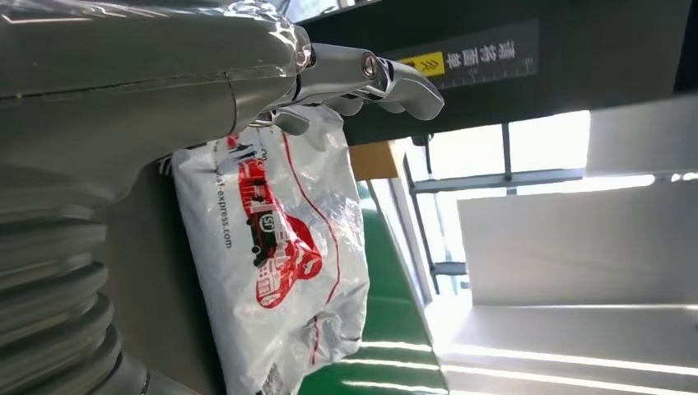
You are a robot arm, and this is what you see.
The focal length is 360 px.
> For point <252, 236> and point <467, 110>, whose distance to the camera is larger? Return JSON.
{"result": "point <467, 110>"}
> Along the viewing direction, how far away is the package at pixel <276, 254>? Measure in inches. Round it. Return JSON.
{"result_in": 12}
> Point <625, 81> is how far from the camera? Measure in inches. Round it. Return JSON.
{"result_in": 11}
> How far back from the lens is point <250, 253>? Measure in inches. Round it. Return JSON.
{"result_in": 11}
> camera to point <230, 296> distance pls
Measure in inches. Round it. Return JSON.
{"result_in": 11}
